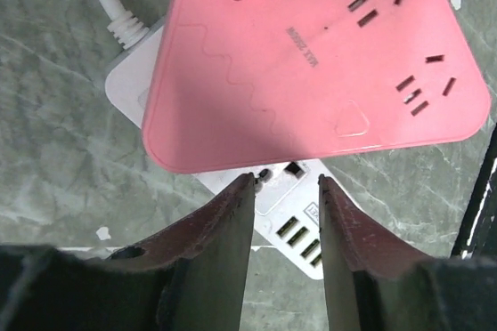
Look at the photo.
The gap between the jaw tips and the white strip at (x=304, y=230) is about 0.050 m.
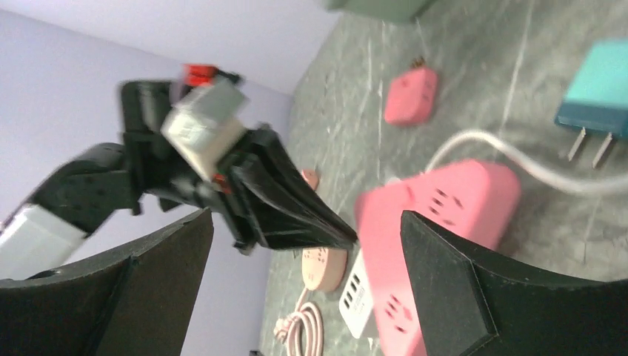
The gap between the jaw tips and the teal plug at (x=600, y=84) is about 0.156 m.
